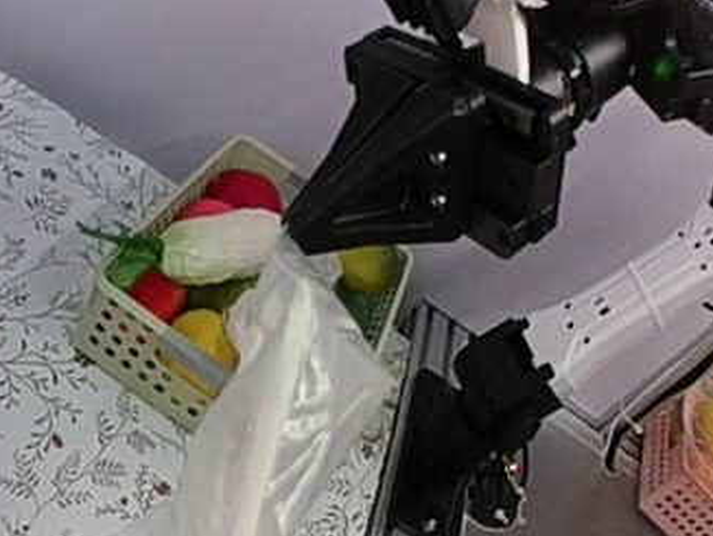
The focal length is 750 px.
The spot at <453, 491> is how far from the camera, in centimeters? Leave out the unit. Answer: 63.4
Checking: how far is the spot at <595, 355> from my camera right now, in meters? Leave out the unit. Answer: 0.561
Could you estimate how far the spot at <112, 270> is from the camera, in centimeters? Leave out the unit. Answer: 49.2
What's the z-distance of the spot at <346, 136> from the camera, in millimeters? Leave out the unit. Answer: 283
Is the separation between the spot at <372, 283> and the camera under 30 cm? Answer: no
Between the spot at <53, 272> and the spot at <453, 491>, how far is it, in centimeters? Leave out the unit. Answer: 38.8
